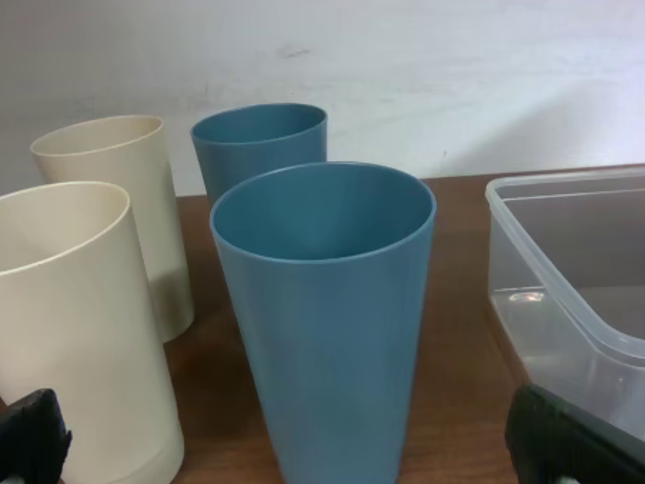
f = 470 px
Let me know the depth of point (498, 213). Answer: 0.320m
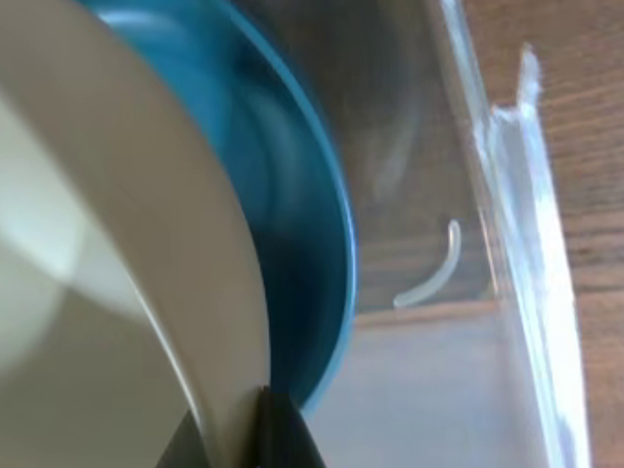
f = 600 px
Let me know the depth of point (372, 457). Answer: 0.265m
